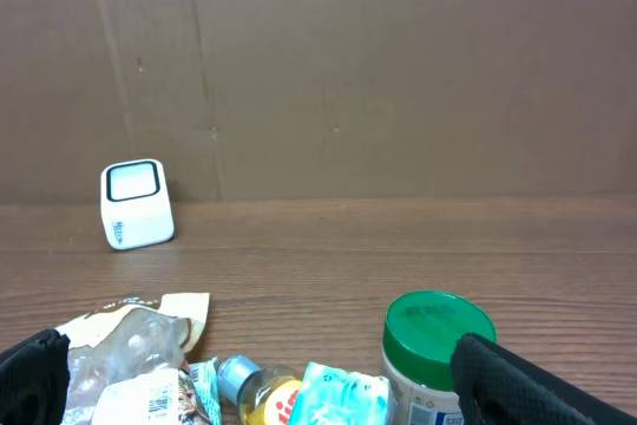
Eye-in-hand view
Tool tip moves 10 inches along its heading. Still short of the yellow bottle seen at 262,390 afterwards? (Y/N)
N

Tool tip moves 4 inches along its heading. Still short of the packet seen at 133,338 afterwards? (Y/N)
Y

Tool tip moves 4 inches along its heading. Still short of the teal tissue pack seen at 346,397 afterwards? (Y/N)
N

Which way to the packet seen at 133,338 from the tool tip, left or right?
Left

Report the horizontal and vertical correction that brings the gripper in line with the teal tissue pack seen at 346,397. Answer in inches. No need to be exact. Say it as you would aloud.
Two inches right and four inches down

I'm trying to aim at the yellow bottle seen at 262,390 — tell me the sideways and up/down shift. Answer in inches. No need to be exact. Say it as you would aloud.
Zero inches left and six inches down

